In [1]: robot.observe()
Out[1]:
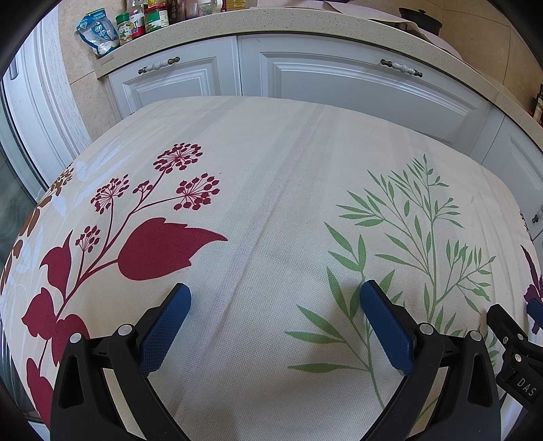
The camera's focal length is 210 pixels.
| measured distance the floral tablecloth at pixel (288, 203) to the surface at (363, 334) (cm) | 10.0 |
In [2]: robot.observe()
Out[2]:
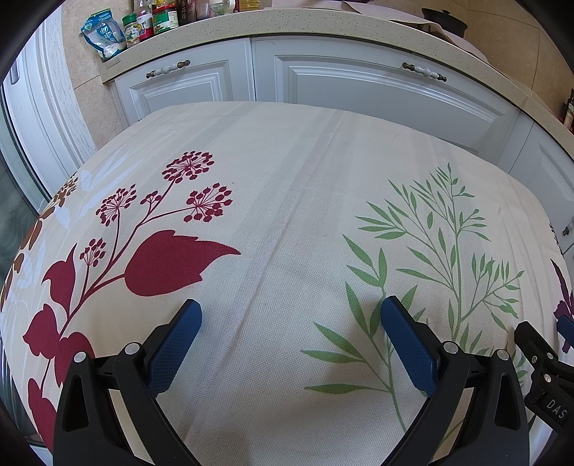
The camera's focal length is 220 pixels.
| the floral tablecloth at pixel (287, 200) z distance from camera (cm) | 15.7 |
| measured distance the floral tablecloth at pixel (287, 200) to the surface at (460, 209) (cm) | 15.7 |
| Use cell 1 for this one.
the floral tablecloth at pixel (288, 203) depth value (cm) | 14.9 |
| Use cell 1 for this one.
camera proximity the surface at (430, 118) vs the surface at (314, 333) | surface at (314, 333) |
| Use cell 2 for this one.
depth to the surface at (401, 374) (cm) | 8.6 |
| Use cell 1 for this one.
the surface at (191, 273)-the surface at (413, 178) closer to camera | surface at (191, 273) |
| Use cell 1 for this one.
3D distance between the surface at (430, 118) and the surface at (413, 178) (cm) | 47.9 |
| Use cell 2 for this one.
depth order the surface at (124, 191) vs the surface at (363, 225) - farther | surface at (124, 191) |
